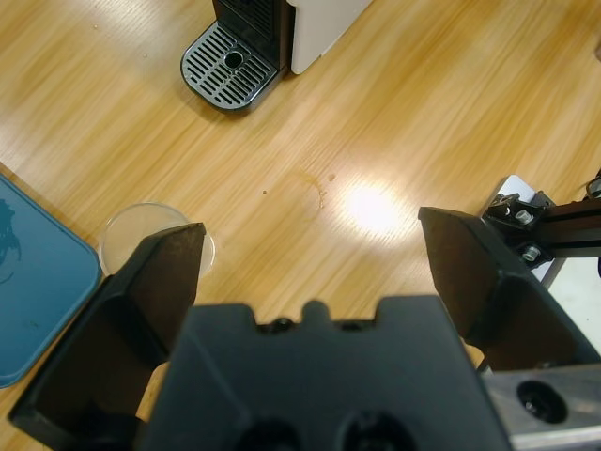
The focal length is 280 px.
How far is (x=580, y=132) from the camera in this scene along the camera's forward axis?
14.51 inches

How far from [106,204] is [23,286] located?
0.374ft

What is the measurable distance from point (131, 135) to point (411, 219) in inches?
12.81

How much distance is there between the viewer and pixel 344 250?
12.56 inches

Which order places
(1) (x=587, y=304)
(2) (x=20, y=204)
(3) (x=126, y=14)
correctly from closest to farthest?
1. (2) (x=20, y=204)
2. (3) (x=126, y=14)
3. (1) (x=587, y=304)

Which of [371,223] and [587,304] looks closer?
[371,223]

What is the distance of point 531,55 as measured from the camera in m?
0.365

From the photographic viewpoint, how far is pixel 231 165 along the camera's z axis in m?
0.308

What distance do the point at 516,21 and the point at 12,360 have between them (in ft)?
2.364

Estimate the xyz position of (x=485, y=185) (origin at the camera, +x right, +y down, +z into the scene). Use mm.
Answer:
(221, -72, 346)

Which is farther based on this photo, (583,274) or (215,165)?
(583,274)

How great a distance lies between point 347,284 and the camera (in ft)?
1.042

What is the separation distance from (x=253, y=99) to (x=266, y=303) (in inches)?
8.58

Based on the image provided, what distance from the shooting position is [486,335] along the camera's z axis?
3.26 inches

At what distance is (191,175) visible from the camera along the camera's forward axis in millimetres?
302

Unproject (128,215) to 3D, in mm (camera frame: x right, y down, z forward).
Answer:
(-139, -22, 216)

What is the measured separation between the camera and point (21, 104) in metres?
0.283
